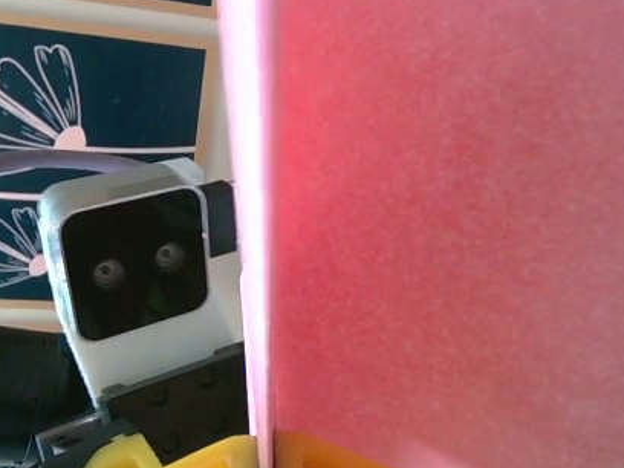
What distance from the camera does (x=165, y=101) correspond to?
0.629 m

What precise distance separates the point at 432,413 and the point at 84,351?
3.94 inches

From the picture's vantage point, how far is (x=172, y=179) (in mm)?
174

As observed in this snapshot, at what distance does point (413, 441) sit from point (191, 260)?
0.264 feet

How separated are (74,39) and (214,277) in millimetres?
493

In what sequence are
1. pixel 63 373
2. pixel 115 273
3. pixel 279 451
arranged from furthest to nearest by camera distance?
1. pixel 63 373
2. pixel 115 273
3. pixel 279 451

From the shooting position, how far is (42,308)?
0.657 m

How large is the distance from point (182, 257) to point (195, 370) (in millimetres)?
36

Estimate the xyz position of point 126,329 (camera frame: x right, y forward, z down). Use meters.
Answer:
(-0.057, 0.179, 0.029)

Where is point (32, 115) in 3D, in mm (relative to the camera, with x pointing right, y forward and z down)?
(-287, 597, -122)

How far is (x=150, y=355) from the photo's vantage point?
18.6 cm

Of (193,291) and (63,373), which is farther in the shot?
(63,373)

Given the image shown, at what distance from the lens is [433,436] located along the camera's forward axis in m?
0.156

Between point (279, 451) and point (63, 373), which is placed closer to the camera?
point (279, 451)

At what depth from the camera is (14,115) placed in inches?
23.34

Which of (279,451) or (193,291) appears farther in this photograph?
(193,291)

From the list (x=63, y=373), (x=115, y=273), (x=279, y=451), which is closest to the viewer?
(x=279, y=451)

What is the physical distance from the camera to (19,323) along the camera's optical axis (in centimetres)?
65.5

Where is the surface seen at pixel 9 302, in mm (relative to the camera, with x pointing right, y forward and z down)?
(-338, 645, 76)

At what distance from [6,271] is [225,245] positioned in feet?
1.786

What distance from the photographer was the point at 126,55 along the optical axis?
1.977 feet

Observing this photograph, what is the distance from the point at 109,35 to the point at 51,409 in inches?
18.32

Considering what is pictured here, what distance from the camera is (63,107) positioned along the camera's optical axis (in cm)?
60.3
